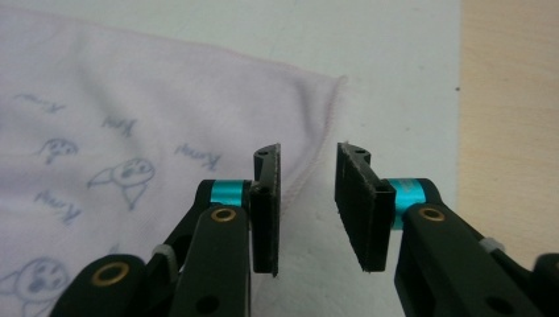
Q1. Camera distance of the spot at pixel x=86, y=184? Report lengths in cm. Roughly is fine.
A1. 15

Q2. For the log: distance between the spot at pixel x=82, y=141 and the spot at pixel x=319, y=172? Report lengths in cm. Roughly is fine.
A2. 13

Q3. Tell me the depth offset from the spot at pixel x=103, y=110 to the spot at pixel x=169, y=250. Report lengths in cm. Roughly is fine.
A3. -11

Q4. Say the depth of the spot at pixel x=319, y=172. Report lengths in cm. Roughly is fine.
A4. 15

